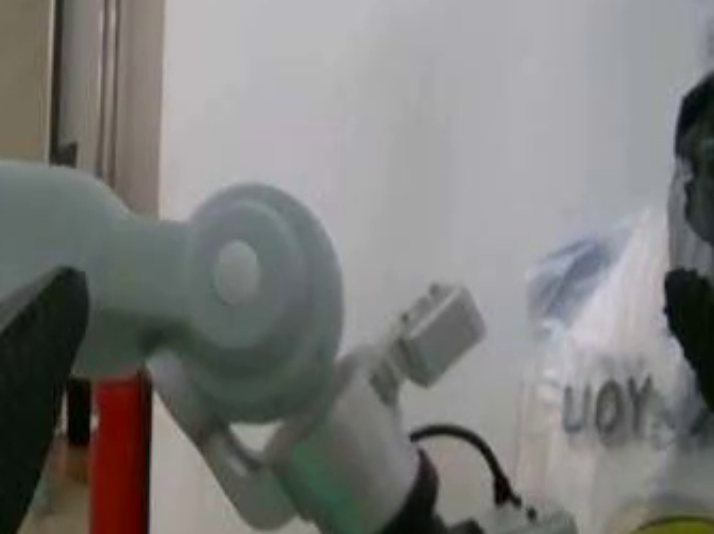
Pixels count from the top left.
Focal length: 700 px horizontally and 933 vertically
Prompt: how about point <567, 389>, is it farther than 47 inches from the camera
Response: no

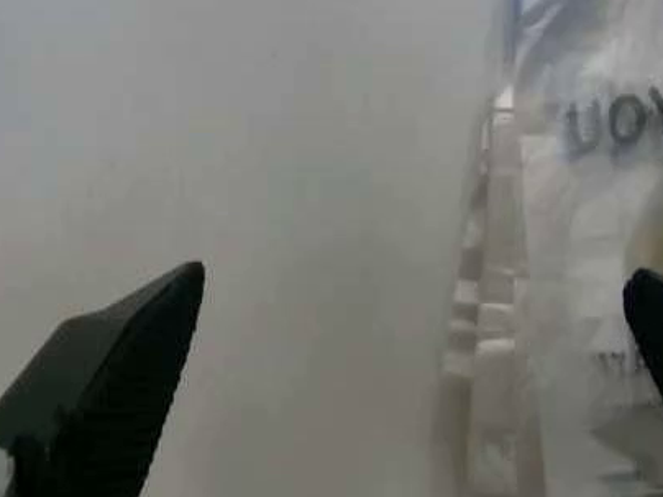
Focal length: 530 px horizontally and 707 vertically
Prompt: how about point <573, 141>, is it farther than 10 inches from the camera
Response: yes

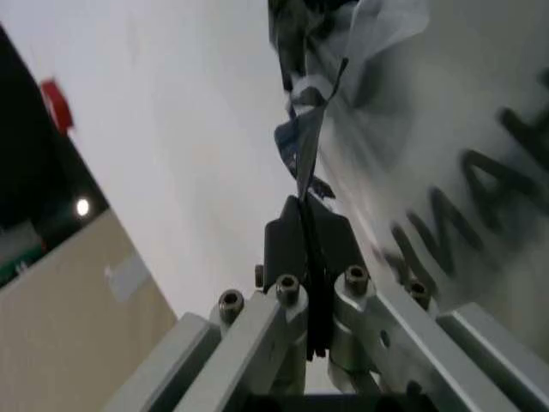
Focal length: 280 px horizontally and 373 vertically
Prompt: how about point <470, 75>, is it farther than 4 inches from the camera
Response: yes

